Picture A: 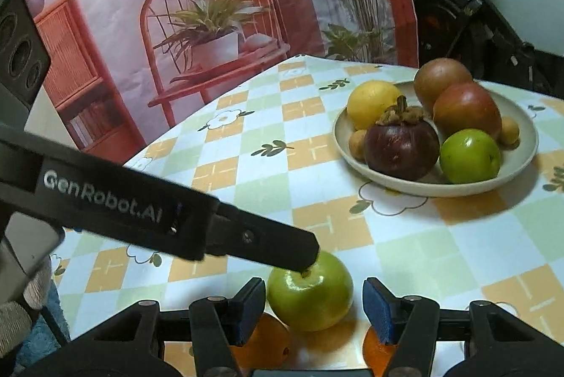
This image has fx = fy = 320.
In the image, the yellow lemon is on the right.
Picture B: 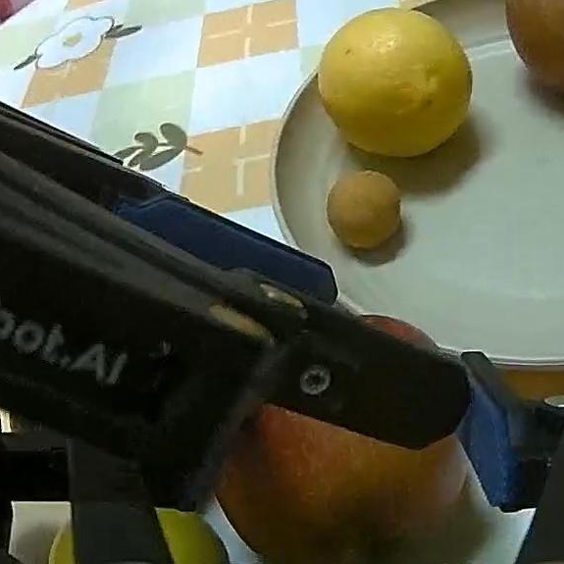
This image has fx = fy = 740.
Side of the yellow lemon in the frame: right.
